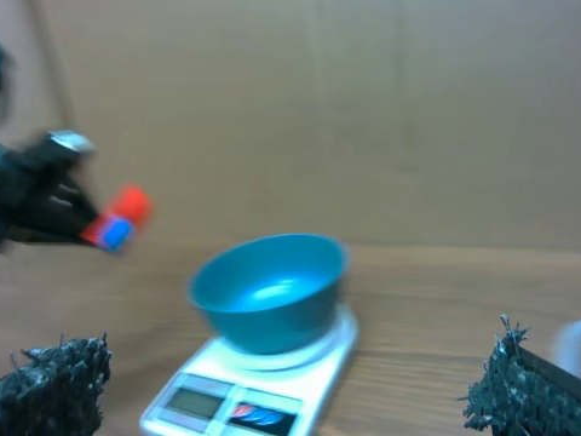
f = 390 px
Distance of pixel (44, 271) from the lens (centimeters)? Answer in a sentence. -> Seen from the camera, pixel (44, 271) lies at a depth of 84.6 cm.
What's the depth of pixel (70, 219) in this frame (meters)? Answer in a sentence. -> The distance between the lens and pixel (70, 219) is 0.336 m.
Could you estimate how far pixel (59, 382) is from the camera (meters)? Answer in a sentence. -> Pixel (59, 382) appears at a camera distance of 0.077 m.
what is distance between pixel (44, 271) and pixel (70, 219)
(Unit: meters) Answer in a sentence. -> The Euclidean distance from pixel (44, 271) to pixel (70, 219) measures 0.623 m.
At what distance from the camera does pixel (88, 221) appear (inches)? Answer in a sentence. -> From the lens, pixel (88, 221) is about 13.9 in away.
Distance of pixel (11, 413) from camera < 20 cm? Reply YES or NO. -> YES.
